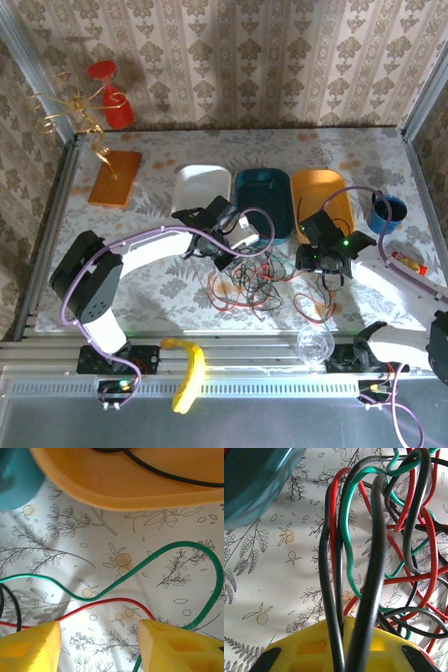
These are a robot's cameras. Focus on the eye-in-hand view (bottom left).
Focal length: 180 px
(1) Where's the orange tray seen at (142, 490) relative to the claw, left or right?
Solution: Right.
(2) Estimate the distance between the camera and the orange tray seen at (142, 490).
Solution: Approx. 0.142 m.
(3) To center the gripper's aim on the orange tray seen at (142, 490), which vertical direction in the camera picture?
Solution: Up.
